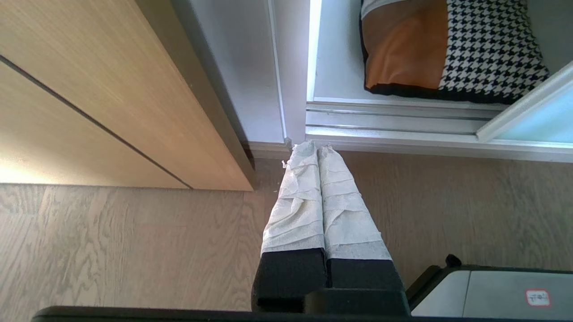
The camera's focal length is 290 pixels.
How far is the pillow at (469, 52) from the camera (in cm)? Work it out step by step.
Actual span ≈ 37.3 cm
Edges: (363, 52), (540, 52)
Apparent span = 540 - 363 = 177 px
Depth = focal length × actual span / apparent span = 290 × 37.3 / 177 = 61.1 cm
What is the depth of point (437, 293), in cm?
42.0
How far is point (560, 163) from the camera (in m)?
0.733
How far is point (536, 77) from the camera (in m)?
0.611
